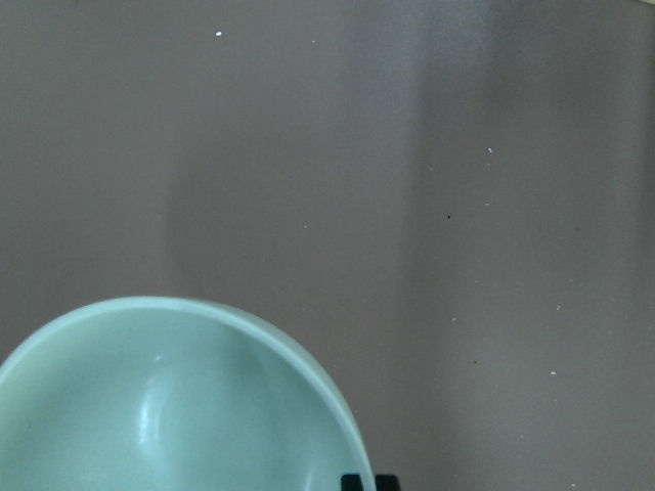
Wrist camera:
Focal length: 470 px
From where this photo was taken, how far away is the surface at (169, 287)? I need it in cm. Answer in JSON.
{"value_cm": 31.1}

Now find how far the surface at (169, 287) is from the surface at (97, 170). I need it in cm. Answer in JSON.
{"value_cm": 9.4}

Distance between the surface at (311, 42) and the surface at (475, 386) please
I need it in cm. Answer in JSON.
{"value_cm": 22.7}

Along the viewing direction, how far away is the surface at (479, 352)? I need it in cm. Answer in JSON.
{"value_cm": 27.4}

